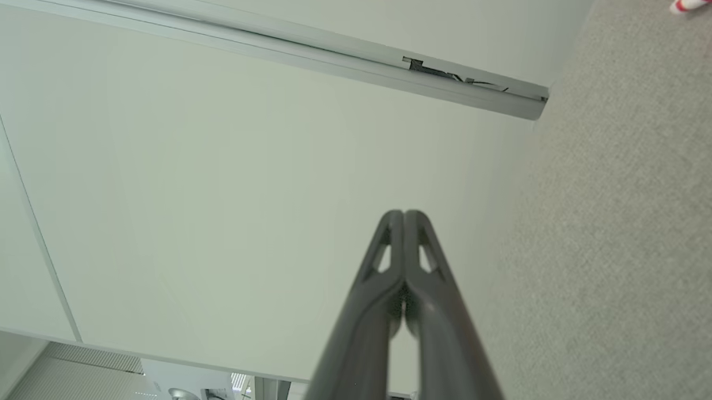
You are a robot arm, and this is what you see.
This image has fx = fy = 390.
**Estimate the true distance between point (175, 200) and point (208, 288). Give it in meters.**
0.27

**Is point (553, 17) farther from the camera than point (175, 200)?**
no

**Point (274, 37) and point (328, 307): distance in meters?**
0.68

